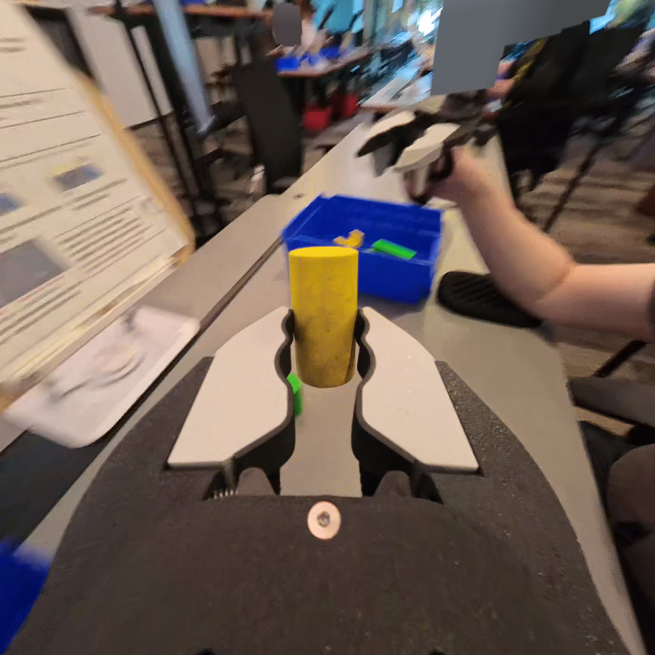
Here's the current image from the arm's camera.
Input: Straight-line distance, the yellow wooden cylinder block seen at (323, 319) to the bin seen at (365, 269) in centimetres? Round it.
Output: About 41 cm
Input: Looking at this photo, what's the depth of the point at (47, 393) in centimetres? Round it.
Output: About 39 cm
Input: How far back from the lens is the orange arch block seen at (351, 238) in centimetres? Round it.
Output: About 65 cm
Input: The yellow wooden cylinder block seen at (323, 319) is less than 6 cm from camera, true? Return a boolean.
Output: False
